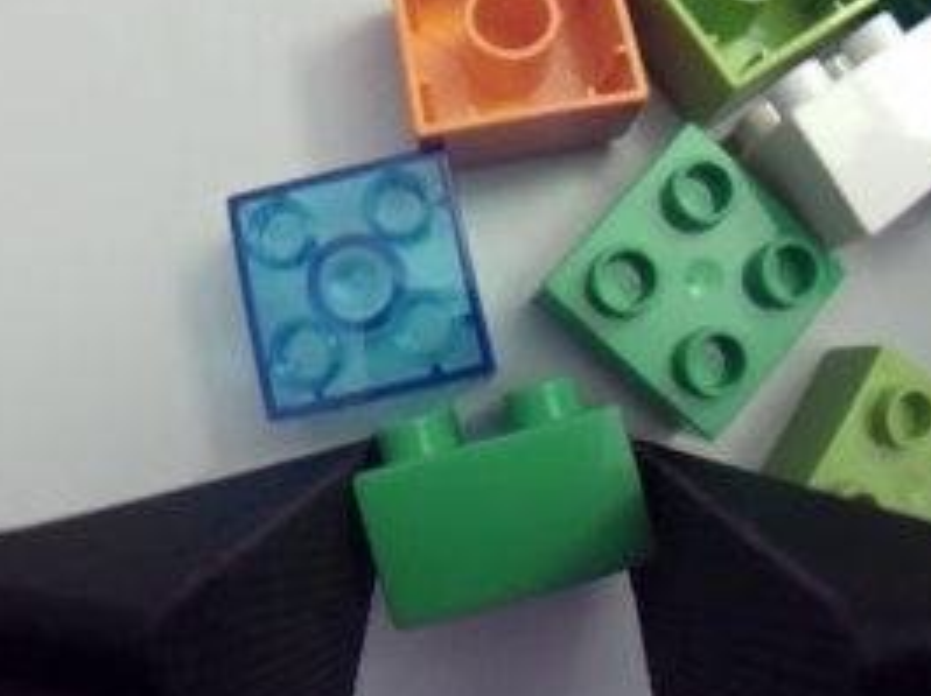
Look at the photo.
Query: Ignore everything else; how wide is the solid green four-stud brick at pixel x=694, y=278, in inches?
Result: I'd say 1.2 in.
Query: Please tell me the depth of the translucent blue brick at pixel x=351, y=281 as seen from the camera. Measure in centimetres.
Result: Looks like 10.3 cm.
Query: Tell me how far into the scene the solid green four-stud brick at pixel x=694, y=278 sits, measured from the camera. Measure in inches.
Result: The camera is 4.1 in from the solid green four-stud brick at pixel x=694, y=278.
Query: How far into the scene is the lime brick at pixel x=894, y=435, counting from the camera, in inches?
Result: About 3.9 in from the camera.
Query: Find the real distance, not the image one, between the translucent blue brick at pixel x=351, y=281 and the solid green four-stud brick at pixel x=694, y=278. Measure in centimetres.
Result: Looks like 4.6 cm.
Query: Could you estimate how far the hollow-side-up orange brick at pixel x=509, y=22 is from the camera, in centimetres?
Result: 11.2 cm or so.
